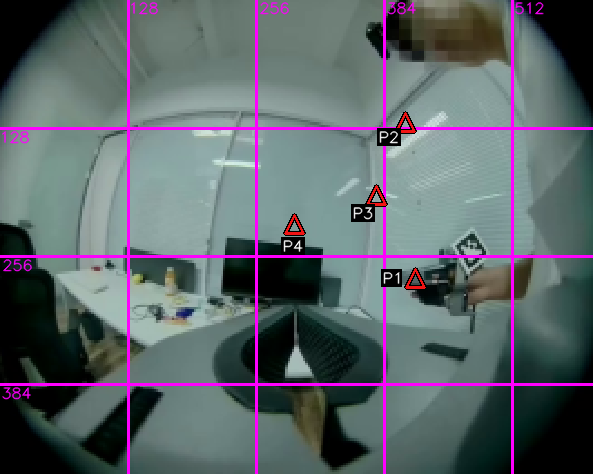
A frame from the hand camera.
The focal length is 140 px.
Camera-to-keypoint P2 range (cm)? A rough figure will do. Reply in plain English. Roughly 72 centimeters.
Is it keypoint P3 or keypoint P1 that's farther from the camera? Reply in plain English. keypoint P3
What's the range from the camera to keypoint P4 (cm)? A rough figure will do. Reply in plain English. It's 106 centimeters away.
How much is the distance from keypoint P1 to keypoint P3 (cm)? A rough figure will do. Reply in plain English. Around 106 centimeters, point to point.
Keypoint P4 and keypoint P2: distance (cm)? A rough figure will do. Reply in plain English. Somewhere around 117 centimeters.
